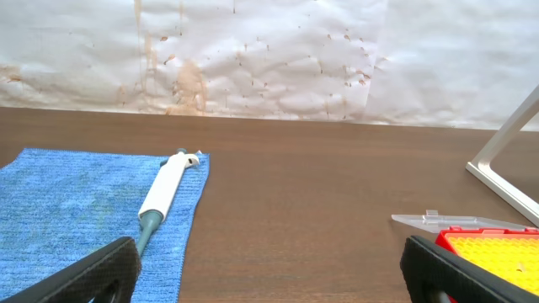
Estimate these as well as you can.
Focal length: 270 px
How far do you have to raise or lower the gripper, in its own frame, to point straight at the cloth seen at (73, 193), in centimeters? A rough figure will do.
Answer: 14 cm down
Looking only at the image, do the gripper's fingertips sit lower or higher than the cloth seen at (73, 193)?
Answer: lower
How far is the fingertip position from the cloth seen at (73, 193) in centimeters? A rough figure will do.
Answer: approximately 37 cm
